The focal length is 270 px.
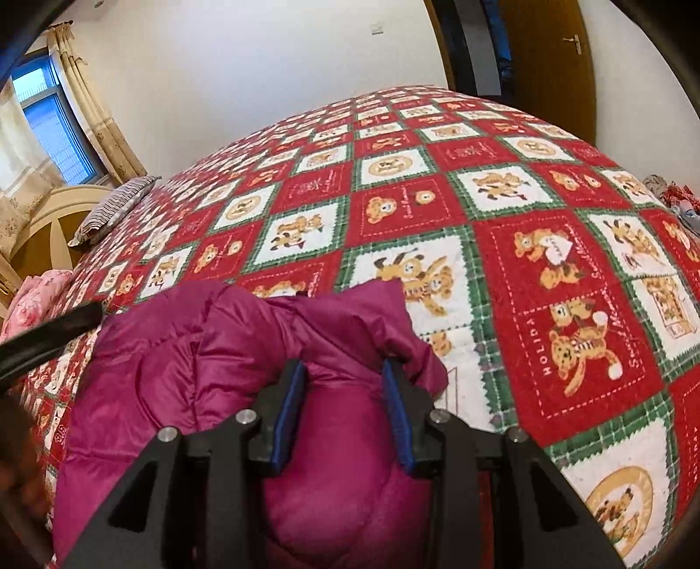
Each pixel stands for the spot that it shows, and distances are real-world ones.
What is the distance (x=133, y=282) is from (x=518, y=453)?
452 mm

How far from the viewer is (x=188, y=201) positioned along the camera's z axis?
482 mm

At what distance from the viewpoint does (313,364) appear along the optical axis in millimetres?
120

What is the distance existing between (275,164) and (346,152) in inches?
5.76

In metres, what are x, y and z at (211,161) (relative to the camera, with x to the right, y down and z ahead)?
(-0.484, -0.509, 0.815)

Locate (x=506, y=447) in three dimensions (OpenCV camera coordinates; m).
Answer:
(0.049, 0.044, 0.060)

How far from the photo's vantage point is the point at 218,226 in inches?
12.03

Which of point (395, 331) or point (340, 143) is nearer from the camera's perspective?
point (395, 331)

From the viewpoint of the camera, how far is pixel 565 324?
106mm

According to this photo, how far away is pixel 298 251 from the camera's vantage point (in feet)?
0.69

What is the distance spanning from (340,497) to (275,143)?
688mm

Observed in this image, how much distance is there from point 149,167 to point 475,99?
2.28 metres

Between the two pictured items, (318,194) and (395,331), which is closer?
(395,331)

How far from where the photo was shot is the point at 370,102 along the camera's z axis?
67.1 cm

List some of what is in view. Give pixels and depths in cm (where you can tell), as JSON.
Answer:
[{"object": "magenta puffer jacket", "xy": [245, 372]}, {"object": "patchwork bedspread", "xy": [569, 272], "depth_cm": 12.1}]

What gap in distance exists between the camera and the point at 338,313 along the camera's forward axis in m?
0.12

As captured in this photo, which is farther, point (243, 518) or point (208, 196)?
point (208, 196)

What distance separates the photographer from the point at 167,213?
510mm
